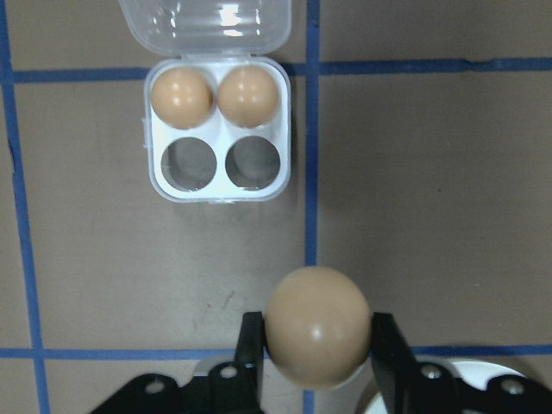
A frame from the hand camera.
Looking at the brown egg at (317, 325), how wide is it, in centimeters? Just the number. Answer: 3.8
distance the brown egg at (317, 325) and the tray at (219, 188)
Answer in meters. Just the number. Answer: 0.177
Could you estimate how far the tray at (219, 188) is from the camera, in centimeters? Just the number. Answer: 29.3
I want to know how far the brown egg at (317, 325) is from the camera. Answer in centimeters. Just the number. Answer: 13.4
